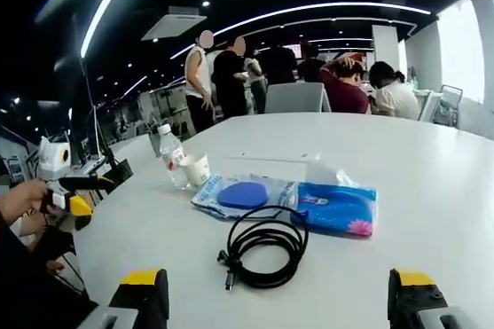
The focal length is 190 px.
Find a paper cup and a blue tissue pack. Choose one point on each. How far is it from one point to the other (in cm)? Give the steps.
Paper cup: at (193, 165), depth ≈ 40.7 cm
Blue tissue pack: at (335, 207), depth ≈ 28.1 cm
Difference across the image ≈ 29.4 cm
Depth difference = 40.7 - 28.1 = 12.6 cm
Total distance = sqrt(difference across the image^2 + depth difference^2) = sqrt(29.4^2 + 12.6^2) = 32.0 cm
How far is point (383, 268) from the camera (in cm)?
21.4
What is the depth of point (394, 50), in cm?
299.9
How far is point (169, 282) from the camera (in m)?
0.241
